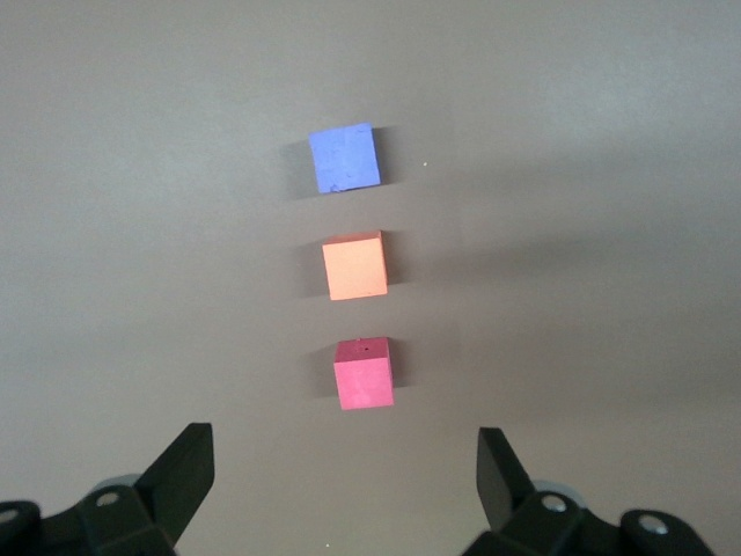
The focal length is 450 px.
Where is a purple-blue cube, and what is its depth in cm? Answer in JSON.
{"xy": [343, 158], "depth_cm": 43.9}
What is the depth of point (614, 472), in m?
0.59
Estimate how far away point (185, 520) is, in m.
0.13
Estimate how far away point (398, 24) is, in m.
0.46
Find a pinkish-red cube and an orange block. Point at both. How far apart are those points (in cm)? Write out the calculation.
Pinkish-red cube: pixel (362, 373), depth ≈ 49.8 cm
Orange block: pixel (356, 268), depth ≈ 46.3 cm
Gap across the image ≈ 11.6 cm
Depth gap = 49.8 − 46.3 = 3.5 cm
Straight-line distance = √(gap across the image² + depth gap²) = √(11.6² + 3.5²) = 12.1 cm
